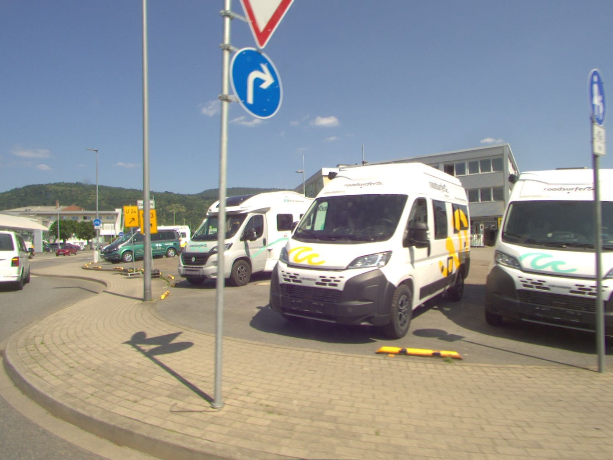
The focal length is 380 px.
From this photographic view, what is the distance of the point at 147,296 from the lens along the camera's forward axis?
868 cm

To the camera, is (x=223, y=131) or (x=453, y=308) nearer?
(x=223, y=131)

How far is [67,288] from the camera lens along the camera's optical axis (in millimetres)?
13087

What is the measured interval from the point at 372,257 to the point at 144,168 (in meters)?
6.18

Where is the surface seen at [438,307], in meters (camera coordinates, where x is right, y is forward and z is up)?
(2.65, 7.45, -1.49)

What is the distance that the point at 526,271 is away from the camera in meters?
5.22

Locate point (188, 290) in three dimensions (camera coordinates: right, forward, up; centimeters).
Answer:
(-316, 1020, -158)

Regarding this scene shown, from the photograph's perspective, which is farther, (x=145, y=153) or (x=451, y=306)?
(x=145, y=153)

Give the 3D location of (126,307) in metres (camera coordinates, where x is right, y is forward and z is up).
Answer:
(-3.72, 7.90, -1.55)

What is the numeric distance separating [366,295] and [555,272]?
8.79 feet

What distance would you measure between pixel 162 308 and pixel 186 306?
452 millimetres

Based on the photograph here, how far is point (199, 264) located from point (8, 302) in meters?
4.77

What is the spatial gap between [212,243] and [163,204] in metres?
5.49

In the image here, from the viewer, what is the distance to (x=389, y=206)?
28.8ft

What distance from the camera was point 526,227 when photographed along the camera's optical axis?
846cm

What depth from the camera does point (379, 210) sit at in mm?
9037

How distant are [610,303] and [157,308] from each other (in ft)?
24.3

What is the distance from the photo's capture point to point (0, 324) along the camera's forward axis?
7.26 metres

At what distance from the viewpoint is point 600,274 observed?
477cm

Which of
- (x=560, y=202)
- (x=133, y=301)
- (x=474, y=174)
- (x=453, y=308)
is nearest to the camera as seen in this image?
(x=560, y=202)

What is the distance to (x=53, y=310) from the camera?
343 inches

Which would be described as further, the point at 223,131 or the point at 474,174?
the point at 474,174

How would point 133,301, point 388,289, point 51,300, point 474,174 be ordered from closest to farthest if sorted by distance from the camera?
point 388,289
point 133,301
point 51,300
point 474,174
